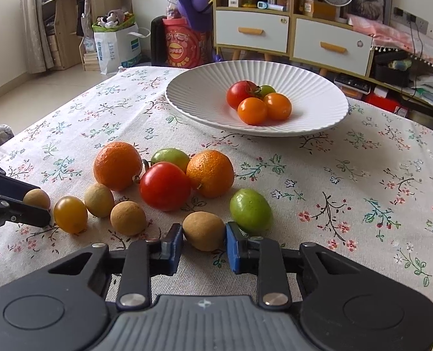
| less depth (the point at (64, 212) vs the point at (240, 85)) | The point at (64, 212) |
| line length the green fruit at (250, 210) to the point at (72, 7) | 227.8 centimeters |
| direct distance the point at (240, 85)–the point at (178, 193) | 15.7 centimeters |
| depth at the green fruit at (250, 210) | 15.4 centimeters |
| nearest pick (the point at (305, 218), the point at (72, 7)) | The point at (305, 218) |
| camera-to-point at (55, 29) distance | 140.0 centimeters |
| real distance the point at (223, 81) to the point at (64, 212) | 25.3 centimeters |
